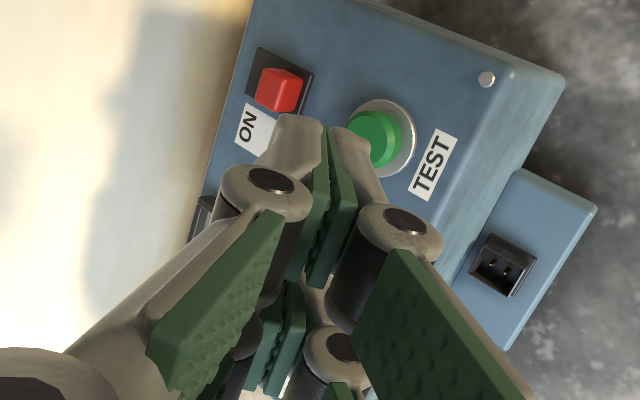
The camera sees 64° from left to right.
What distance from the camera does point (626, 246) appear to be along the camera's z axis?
257 mm

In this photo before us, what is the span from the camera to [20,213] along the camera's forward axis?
29.3 centimetres

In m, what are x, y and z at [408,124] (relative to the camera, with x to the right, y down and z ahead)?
(0.033, -0.028, 0.188)

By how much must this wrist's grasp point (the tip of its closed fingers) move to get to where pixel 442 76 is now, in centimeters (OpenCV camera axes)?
(5.0, -5.2, 5.3)

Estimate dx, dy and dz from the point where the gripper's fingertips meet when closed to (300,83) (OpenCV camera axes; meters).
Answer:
(-0.002, -0.056, 0.081)

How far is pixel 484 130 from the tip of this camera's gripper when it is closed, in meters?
0.09

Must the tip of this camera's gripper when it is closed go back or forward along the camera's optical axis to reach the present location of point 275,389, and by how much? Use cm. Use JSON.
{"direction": "back", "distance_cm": 1.8}

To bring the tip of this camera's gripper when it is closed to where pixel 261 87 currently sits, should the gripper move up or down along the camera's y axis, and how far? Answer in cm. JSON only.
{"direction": "up", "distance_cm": 5.4}

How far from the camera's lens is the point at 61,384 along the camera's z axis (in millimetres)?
39

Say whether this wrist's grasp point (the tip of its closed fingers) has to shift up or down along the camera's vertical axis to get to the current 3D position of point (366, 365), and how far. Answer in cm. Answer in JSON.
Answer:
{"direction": "down", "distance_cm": 1.9}

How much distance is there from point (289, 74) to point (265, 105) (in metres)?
0.02

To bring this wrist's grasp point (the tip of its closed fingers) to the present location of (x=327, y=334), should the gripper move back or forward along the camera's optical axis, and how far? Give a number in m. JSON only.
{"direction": "back", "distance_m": 0.025}

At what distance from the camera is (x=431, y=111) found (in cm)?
18.6

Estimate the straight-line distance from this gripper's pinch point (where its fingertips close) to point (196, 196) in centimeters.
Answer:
29.8

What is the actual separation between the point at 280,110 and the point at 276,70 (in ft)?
0.05

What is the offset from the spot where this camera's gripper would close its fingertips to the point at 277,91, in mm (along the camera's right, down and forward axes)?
(-11, -52, 74)

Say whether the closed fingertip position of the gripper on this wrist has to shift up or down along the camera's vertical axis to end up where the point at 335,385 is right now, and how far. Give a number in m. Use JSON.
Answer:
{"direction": "down", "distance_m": 0.026}

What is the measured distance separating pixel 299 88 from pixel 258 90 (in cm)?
1.7

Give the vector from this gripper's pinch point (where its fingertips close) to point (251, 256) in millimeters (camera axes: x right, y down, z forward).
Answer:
(-2, -1, -63)

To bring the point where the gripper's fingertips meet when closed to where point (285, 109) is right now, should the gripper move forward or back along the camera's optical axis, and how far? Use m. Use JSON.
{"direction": "forward", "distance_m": 0.082}
